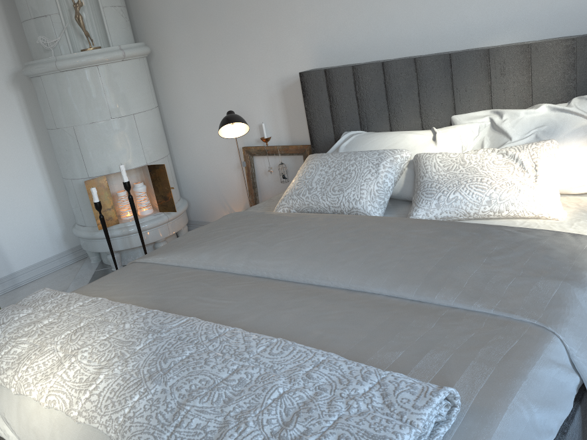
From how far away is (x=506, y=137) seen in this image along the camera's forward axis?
2.35 meters

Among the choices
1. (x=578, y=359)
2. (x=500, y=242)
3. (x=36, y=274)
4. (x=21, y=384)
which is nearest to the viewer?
(x=578, y=359)

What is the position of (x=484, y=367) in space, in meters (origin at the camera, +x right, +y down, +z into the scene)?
(0.39, 0.30, 1.20)

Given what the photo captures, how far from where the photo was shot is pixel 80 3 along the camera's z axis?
3.39 meters

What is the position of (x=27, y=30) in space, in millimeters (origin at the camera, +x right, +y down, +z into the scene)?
(-1552, -1108, 3503)

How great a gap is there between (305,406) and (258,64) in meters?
2.69

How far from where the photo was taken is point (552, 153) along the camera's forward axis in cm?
207

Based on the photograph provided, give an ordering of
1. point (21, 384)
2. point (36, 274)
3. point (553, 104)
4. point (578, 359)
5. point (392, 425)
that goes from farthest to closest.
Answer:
point (36, 274)
point (553, 104)
point (21, 384)
point (578, 359)
point (392, 425)

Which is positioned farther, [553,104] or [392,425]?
[553,104]

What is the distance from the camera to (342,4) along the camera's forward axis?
299 centimetres

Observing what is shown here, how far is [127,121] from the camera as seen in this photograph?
3590 mm

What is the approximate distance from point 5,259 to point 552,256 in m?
3.41

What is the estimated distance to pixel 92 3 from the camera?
3.50 meters

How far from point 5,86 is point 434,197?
2.99 m

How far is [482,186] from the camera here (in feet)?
6.57

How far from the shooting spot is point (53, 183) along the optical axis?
406cm

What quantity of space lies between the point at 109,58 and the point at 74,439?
2.64m

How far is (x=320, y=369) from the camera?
118cm

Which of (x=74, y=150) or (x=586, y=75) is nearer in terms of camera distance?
(x=586, y=75)

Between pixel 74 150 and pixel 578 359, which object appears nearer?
pixel 578 359

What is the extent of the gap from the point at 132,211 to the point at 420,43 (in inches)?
72.4

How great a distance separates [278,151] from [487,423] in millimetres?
2620

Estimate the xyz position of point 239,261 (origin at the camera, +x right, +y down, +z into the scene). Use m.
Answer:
(-0.18, 0.14, 1.92)
